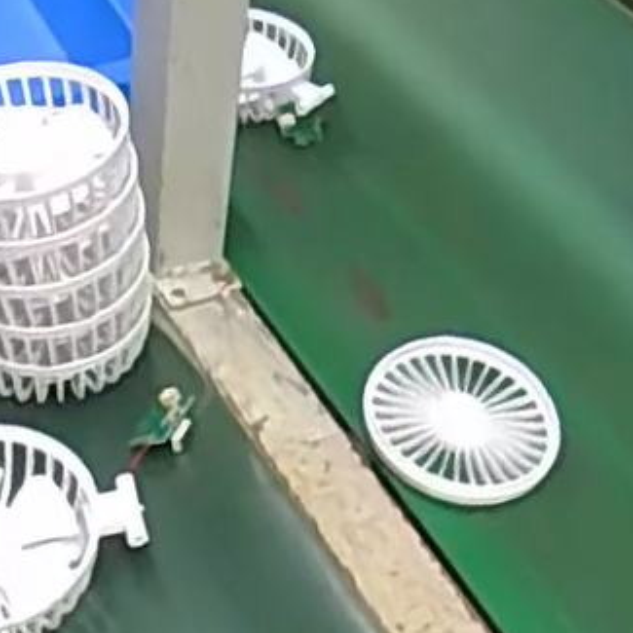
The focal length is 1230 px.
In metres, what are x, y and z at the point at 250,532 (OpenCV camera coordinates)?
(-0.027, 0.088, 0.524)

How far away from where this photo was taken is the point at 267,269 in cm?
64.3

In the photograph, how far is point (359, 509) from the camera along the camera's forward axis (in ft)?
1.766

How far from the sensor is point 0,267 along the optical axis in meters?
0.508

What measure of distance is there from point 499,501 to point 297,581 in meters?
0.098

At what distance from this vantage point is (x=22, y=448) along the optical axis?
511 millimetres

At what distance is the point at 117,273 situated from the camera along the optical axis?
528 mm

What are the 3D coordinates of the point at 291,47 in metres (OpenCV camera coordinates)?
(-0.015, -0.164, 0.742)

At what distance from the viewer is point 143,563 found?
1.691ft

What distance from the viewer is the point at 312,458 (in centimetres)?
55.2

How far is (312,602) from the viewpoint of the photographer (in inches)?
19.74

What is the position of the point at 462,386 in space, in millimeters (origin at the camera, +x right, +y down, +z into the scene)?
(70, 33, 601)

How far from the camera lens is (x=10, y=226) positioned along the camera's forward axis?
499 mm
